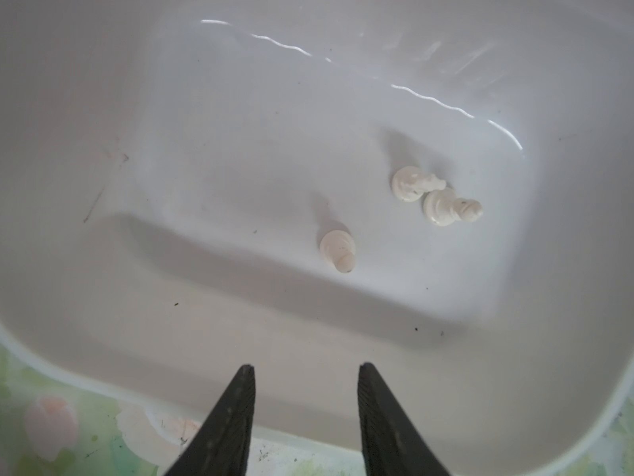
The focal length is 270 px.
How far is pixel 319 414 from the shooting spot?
0.112 m

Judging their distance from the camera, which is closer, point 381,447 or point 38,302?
point 381,447

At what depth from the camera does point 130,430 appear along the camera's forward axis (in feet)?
0.561

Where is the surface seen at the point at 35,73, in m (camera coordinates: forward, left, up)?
(0.088, 0.098, 0.053)

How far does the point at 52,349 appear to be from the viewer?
0.094 m

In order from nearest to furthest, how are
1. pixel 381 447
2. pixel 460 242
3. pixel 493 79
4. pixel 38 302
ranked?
pixel 381 447 < pixel 38 302 < pixel 493 79 < pixel 460 242

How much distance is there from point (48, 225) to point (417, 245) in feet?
0.579

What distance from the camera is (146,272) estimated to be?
146mm

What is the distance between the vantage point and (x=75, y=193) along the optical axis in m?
0.118

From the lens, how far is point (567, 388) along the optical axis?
0.119 metres

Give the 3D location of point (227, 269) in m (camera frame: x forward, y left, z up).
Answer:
(0.153, 0.052, -0.017)

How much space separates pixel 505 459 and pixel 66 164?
21.6 cm

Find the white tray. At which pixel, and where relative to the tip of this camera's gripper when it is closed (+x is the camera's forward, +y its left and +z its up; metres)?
(60,206), offset (0.016, 0.107, 0.060)

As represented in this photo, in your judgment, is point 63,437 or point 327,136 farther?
point 63,437

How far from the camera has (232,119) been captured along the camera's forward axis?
0.452 feet

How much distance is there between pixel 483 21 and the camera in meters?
0.095

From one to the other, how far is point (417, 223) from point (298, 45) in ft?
0.353

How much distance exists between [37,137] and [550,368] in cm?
23.0
